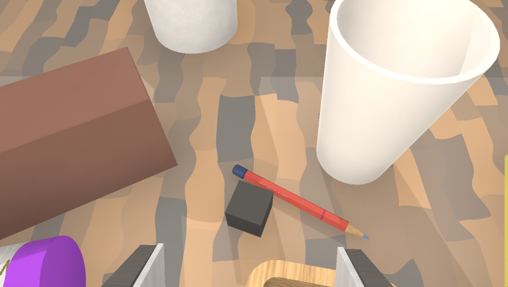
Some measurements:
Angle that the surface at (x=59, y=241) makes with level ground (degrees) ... 89
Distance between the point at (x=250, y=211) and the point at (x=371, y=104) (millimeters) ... 88
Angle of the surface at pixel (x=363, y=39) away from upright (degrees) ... 6
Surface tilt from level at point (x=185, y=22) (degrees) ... 89
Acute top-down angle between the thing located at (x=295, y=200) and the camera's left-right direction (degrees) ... 30
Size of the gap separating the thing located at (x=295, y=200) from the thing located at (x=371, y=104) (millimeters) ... 25
